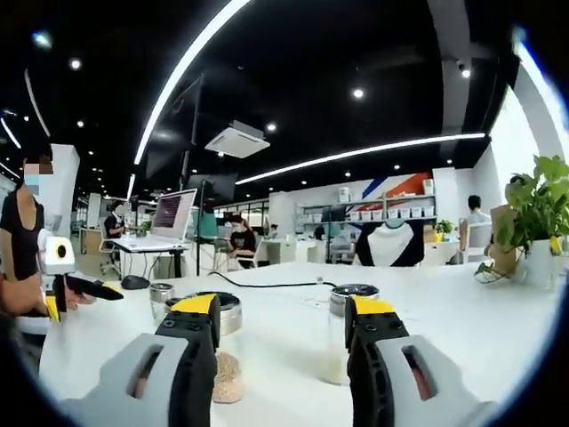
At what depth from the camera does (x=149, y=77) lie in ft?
5.368

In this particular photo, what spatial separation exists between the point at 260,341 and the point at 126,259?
79.75 inches

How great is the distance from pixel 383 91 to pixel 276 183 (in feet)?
14.044

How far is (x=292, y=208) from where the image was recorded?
5.918 meters

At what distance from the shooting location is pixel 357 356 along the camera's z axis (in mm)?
56

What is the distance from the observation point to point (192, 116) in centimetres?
59.2

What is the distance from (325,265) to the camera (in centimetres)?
100.2

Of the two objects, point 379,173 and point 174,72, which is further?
point 379,173

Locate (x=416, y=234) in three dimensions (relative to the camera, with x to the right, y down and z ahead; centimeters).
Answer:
(70.6, 11.1, 80.6)

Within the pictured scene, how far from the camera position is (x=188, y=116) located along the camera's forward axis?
60.7cm

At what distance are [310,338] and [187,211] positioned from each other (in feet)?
2.176

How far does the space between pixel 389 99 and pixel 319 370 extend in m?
3.325

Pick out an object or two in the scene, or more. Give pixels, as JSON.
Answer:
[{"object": "white desk", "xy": [444, 320]}, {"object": "small jar", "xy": [162, 298]}, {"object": "seasoning bottle", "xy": [222, 356]}]

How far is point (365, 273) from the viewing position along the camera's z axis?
29.46 inches

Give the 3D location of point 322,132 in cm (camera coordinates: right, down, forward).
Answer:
(80.8, -163.8, 353.6)

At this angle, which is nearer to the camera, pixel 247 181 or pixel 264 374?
pixel 264 374

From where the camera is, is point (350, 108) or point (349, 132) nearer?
point (350, 108)

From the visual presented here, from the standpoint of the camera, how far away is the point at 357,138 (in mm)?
3567
